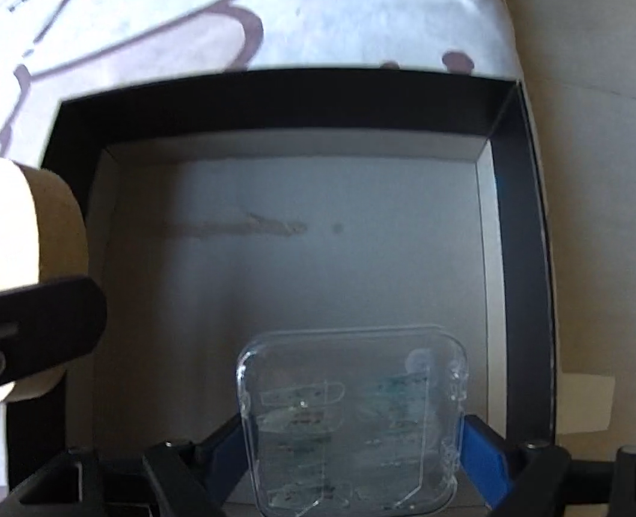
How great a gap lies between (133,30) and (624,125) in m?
0.491

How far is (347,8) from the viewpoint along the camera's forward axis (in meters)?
0.256

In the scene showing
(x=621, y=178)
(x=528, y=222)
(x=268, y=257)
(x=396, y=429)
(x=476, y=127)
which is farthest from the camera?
(x=621, y=178)

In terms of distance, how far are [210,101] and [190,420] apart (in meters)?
0.141

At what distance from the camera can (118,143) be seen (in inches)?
8.08

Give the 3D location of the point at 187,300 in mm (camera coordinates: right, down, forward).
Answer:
(-62, 19, 206)

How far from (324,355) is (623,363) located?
35.9 centimetres

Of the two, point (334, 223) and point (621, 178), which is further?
point (621, 178)

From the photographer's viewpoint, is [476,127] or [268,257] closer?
[476,127]

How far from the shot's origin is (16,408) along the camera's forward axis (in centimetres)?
13.7

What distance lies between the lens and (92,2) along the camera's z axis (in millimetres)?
294

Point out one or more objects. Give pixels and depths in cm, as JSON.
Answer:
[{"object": "black box", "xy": [522, 208], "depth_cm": 15.4}]

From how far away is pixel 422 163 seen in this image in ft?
0.704

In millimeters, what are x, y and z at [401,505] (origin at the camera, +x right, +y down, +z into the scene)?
(24, 72, 116)

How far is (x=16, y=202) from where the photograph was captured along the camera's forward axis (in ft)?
0.301

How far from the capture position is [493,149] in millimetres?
187

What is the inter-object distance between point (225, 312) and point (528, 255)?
0.132m

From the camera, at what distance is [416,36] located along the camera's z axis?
0.808 ft
